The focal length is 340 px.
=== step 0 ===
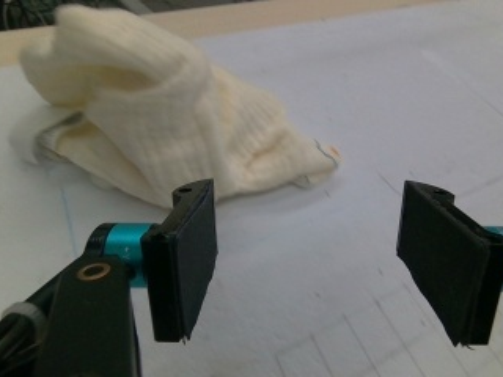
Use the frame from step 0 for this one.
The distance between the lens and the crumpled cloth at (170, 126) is 16.6 centimetres.
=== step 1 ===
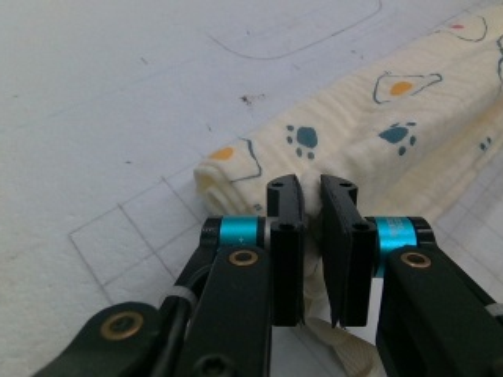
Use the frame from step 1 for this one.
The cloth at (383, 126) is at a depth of 13.1 centimetres.
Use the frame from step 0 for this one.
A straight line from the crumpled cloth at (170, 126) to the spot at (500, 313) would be 19.6 centimetres long.
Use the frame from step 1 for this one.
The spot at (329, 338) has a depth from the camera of 10.1 centimetres.
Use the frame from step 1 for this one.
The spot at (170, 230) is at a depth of 13.0 centimetres.
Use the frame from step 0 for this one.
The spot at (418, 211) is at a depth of 9.3 centimetres.
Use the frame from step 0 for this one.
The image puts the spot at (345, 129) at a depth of 25.0 centimetres.
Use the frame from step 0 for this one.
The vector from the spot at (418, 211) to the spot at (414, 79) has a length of 25.0 centimetres.
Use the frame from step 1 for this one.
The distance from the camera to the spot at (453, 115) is 14.2 centimetres.
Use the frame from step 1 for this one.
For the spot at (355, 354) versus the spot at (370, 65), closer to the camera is the spot at (355, 354).
